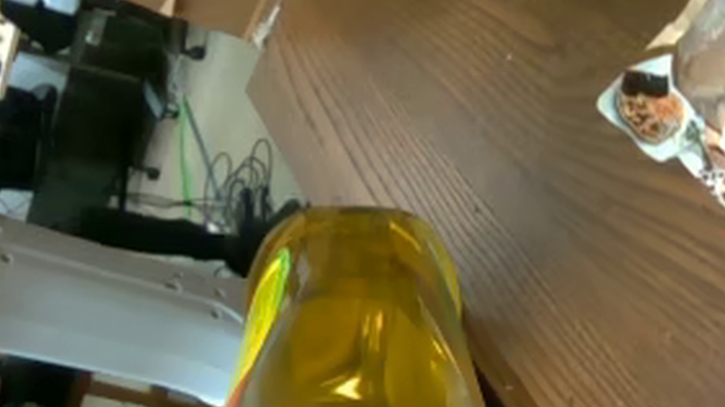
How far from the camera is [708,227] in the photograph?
1.428 feet

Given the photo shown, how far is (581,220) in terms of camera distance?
1.694 feet

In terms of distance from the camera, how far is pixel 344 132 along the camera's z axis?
2.646ft

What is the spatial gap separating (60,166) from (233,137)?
1.779 meters

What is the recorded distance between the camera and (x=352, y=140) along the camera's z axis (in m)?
0.789

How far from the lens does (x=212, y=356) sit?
1.491 ft

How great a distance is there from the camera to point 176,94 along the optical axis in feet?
14.470

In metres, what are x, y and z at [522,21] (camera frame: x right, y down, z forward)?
(0.115, -0.129, 0.612)

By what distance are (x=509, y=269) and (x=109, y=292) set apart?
0.267 meters

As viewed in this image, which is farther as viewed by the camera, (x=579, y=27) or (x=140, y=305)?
(x=579, y=27)

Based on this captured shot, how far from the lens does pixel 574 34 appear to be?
56.0 centimetres

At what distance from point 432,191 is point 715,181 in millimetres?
278

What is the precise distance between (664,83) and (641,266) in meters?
0.101

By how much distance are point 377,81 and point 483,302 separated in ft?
0.896

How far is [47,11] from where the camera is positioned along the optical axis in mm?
1569

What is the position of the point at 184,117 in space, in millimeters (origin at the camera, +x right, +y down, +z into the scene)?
(-874, -416, 4200)

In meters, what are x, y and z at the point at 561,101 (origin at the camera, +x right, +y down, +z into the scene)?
(0.131, -0.066, 0.557)

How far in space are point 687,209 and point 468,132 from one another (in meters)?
0.219

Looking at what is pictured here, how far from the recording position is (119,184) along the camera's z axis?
495.6 cm
